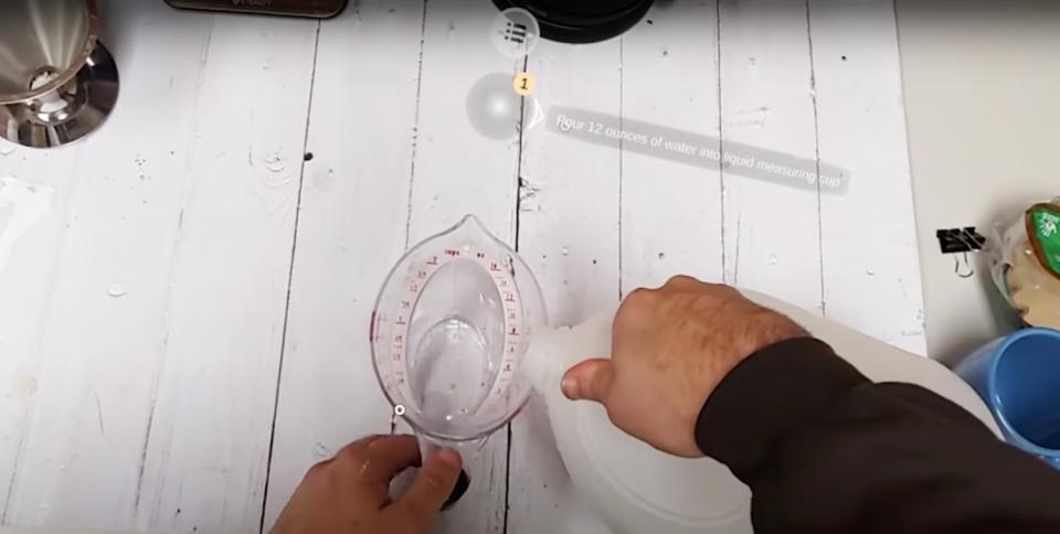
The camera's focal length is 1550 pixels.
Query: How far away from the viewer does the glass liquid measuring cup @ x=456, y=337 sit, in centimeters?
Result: Roughly 102.5 centimeters.
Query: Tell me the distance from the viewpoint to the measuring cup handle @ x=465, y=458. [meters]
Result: Roughly 1.008 meters.
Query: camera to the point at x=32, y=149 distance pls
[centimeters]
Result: Roughly 107.6 centimeters.
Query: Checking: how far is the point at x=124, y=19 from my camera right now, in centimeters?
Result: Roughly 111.1 centimeters.
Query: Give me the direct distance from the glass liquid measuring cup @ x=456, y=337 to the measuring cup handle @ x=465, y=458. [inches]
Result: Roughly 3.2 inches.
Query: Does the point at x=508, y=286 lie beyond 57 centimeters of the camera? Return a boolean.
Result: True
